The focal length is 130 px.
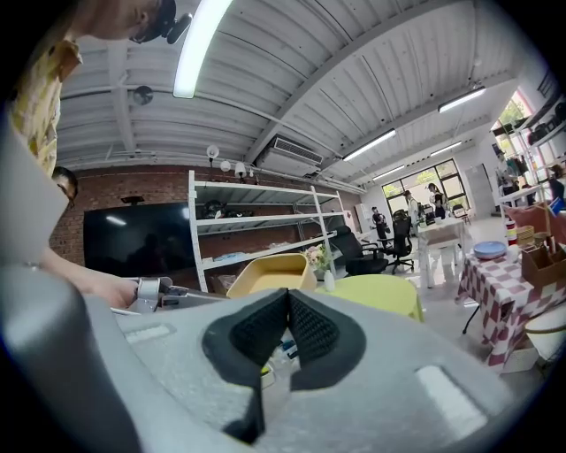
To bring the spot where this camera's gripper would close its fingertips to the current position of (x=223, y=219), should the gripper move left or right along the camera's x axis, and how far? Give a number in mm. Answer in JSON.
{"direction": "left", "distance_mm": 665}

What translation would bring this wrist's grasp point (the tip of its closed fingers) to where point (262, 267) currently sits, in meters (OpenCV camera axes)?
(-0.045, 0.049, 0.201)

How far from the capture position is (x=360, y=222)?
18.576ft

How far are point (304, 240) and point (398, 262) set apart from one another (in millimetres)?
2144

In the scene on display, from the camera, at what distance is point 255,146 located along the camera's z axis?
227.5 cm

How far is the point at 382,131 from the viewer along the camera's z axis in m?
2.169

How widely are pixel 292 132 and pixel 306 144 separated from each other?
1.772ft

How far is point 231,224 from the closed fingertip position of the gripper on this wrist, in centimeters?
173.5

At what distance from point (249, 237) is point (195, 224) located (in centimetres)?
114.5

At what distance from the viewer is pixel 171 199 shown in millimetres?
1662

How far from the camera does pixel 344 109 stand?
177.8 cm

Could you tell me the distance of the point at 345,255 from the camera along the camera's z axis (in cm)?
203.5

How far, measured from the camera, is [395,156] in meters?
3.388

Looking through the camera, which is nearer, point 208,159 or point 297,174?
point 208,159

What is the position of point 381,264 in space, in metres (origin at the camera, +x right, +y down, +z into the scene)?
(1.454, 0.601, 1.693)

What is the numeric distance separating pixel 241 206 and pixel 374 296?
2263 millimetres

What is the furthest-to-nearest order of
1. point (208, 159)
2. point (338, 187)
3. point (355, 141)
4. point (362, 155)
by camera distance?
point (338, 187), point (362, 155), point (355, 141), point (208, 159)

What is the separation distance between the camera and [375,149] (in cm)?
308.2

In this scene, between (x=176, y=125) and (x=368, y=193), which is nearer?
(x=176, y=125)

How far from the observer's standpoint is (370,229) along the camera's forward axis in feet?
18.167

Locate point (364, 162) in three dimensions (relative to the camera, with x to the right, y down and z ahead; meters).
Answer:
(2.675, -2.066, 3.806)

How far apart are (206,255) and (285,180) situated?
96.42 inches

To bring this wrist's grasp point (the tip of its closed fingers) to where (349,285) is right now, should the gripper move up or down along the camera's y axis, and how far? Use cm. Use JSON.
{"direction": "down", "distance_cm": 36.2}

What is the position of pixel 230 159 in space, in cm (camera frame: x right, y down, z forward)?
(-110.9, -134.8, 250.7)

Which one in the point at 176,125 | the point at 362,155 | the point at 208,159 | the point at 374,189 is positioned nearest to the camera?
the point at 176,125

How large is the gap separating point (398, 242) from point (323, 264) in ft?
7.731

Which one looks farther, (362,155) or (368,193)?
(368,193)
